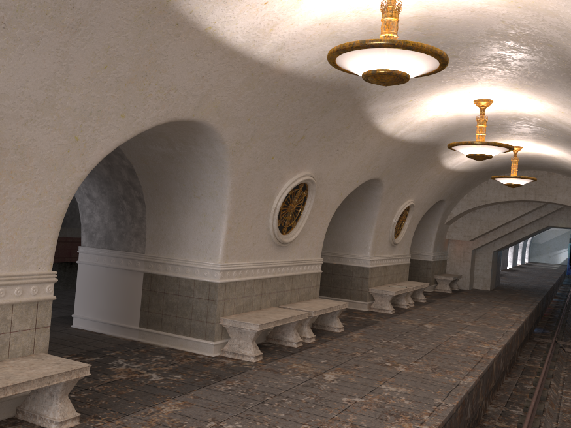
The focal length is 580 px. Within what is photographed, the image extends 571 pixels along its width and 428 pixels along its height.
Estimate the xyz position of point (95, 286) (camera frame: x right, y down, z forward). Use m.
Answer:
(-2.83, 1.08, 8.70)

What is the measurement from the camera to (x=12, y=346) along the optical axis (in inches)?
196

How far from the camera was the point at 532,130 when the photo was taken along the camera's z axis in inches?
436

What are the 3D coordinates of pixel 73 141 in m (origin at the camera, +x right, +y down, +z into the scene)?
(-1.85, -0.63, 5.08)

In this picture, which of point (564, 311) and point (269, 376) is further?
point (564, 311)

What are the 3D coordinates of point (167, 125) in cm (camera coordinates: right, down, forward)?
(-135, -101, 664)

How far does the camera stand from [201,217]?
7.82 meters

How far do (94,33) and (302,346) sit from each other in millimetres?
5668

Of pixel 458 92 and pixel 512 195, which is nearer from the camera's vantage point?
pixel 458 92

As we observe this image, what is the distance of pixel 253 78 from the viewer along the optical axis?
6232mm

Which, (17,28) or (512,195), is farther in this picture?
(512,195)

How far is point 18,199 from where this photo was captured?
484 centimetres

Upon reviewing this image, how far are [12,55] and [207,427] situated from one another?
3392mm

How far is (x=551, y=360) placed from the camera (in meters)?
13.6

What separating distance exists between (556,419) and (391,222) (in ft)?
18.4

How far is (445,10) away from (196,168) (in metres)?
3.58

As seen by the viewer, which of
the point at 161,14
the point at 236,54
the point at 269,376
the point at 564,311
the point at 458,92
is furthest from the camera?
the point at 564,311

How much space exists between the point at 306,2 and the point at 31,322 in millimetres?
3777

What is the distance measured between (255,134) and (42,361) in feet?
11.8

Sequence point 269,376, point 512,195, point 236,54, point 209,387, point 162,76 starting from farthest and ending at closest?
point 512,195 > point 269,376 > point 209,387 > point 236,54 > point 162,76

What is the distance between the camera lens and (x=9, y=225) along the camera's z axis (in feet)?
15.8

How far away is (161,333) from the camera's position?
8.06 m

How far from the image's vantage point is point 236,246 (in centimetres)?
798
